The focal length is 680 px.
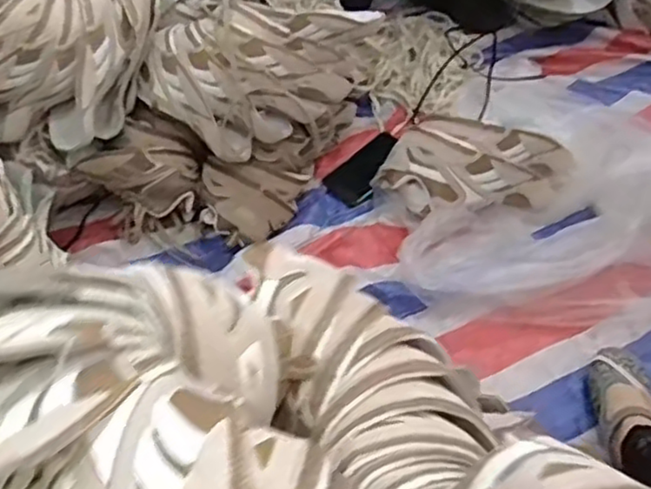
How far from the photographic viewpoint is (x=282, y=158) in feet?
3.23

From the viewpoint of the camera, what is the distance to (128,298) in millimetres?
456

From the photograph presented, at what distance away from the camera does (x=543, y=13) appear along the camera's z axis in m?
1.28

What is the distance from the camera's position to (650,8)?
4.222ft

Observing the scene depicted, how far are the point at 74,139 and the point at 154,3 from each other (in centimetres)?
21.3

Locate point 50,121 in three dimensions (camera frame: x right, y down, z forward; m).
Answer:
(-0.377, -0.169, 0.915)

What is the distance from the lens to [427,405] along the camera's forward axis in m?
0.51

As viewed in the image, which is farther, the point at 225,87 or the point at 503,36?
the point at 503,36

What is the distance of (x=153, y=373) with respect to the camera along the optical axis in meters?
0.38

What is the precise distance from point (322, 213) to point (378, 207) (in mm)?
89

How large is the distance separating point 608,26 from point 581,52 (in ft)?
0.22

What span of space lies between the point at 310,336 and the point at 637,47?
1088 mm

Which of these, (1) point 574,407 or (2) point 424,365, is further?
(1) point 574,407

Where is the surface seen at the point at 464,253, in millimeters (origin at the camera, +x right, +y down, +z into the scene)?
(207, 14, 1029)

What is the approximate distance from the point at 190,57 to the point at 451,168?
0.39 metres

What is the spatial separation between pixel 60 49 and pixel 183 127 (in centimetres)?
21.4

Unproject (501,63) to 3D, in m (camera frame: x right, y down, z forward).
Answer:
(0.308, -0.318, 1.218)

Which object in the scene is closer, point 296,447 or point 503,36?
point 296,447

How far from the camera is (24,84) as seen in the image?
2.737 ft

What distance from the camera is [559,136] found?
1132 millimetres

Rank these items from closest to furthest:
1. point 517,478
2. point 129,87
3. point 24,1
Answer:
1. point 517,478
2. point 24,1
3. point 129,87

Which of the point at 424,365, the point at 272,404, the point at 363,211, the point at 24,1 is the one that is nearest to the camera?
the point at 272,404

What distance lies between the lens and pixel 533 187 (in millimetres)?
1074
